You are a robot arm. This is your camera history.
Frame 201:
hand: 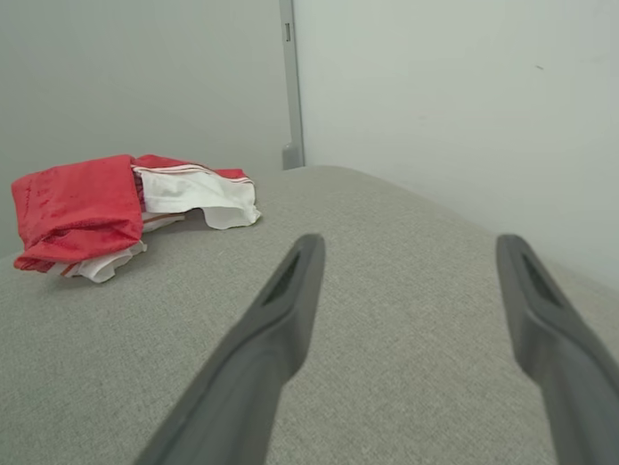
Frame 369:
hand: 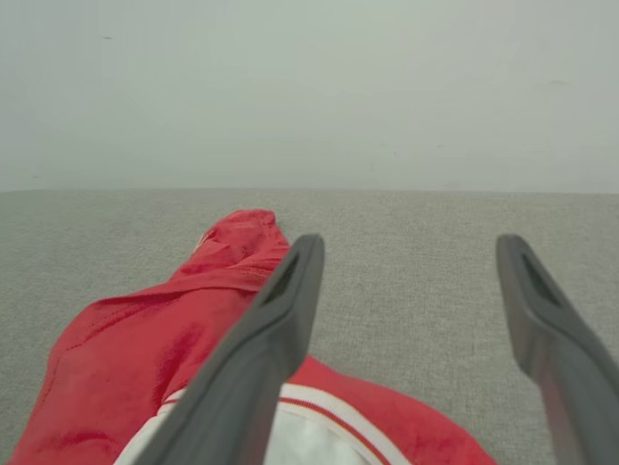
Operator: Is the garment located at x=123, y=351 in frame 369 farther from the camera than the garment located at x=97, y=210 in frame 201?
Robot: nope
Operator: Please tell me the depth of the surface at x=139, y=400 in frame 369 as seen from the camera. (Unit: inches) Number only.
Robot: 9.5
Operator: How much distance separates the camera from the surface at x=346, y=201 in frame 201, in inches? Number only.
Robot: 22.0
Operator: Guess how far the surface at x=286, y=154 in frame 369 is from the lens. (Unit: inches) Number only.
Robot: 28.4
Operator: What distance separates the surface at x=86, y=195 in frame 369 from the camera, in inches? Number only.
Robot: 24.8
